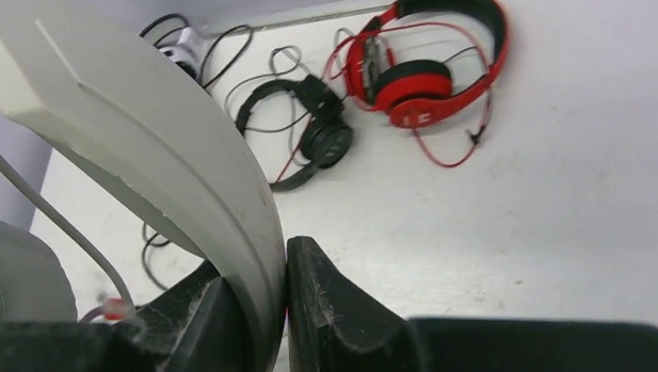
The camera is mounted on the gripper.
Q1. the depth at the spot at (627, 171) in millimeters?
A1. 497 millimetres

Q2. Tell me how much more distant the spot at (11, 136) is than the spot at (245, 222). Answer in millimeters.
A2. 682 millimetres

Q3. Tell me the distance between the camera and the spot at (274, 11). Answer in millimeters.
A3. 730 millimetres

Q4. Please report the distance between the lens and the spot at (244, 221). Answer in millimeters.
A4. 98 millimetres

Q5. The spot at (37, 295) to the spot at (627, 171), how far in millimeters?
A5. 529 millimetres

